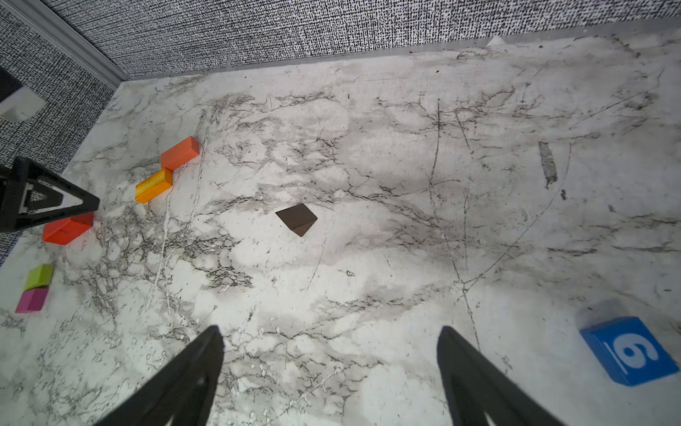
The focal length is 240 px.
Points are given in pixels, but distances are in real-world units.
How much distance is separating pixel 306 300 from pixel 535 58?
345mm

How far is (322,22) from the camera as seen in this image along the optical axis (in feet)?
1.190

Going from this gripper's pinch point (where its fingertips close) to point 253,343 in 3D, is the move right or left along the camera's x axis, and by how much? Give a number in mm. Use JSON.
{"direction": "left", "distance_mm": 78}

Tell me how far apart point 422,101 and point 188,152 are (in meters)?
0.344

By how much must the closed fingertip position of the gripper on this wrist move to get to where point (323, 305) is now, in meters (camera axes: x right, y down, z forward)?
(-0.007, 0.042, 0.139)

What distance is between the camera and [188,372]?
7.2 cm

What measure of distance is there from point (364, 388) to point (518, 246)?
171 millimetres

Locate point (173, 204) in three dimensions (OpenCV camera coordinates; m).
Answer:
(-0.235, 0.000, 0.357)

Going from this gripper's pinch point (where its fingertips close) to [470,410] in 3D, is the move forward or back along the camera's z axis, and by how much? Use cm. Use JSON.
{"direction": "back", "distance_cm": 1.7}

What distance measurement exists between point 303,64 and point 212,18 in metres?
0.187

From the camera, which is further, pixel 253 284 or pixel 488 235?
pixel 253 284

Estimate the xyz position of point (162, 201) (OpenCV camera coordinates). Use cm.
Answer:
(-26.0, -0.4, 36.6)

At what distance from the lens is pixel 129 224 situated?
0.371 meters

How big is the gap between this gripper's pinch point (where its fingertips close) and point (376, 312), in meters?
0.136

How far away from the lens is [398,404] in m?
0.188

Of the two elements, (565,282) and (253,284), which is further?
(253,284)

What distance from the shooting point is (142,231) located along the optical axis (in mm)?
355

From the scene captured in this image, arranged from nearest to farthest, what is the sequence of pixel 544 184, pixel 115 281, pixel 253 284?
pixel 544 184, pixel 253 284, pixel 115 281

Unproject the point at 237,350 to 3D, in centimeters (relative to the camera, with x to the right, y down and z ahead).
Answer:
(-9.6, 14.0, 24.4)

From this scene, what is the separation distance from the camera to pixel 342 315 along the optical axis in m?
0.225

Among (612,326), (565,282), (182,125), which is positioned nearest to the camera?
(612,326)

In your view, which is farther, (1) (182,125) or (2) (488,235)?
(1) (182,125)

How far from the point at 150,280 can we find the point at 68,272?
184 mm

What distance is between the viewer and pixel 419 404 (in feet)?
0.603

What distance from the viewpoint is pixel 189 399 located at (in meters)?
0.075

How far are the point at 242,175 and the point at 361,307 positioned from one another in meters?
0.228

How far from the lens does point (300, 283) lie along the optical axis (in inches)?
9.82
